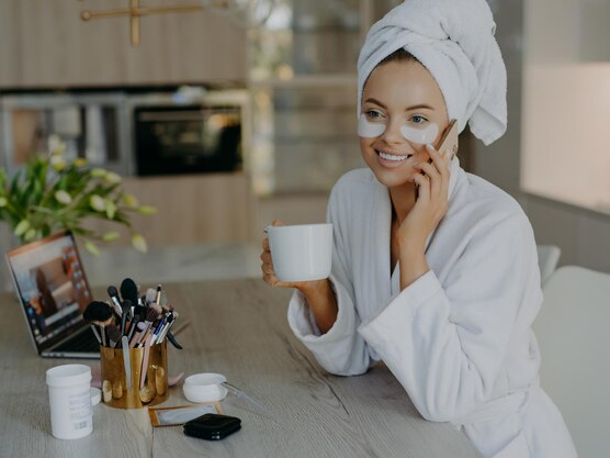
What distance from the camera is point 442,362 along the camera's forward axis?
1.29m

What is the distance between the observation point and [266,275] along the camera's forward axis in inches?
56.0

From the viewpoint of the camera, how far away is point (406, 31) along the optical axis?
1.37 meters

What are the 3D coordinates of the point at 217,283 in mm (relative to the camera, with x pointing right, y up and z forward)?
(-235, -148, 2415)

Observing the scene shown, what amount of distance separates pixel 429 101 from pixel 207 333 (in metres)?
0.76

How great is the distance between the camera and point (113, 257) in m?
2.78

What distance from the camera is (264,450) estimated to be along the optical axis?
1225 millimetres

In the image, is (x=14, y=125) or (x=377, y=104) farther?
(x=14, y=125)

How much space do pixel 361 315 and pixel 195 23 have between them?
3.35m

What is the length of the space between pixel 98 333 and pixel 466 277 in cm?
58

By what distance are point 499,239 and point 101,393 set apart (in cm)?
67

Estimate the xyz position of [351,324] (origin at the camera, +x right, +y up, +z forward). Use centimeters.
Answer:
(8, -16, 152)

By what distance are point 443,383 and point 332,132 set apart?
4.01m

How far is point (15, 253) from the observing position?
1.74 m

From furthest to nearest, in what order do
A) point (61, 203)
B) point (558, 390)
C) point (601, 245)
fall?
1. point (601, 245)
2. point (61, 203)
3. point (558, 390)

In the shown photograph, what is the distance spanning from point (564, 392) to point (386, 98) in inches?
30.6

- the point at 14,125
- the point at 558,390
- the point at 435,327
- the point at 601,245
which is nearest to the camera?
the point at 435,327

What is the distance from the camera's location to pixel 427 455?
1.21 meters

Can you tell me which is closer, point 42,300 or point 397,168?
point 397,168

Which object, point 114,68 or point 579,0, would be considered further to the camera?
point 114,68

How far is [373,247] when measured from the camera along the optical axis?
1.55 meters

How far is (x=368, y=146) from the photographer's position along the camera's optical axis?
1.44 meters

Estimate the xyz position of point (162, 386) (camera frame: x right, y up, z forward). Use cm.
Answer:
(-23, -25, 143)
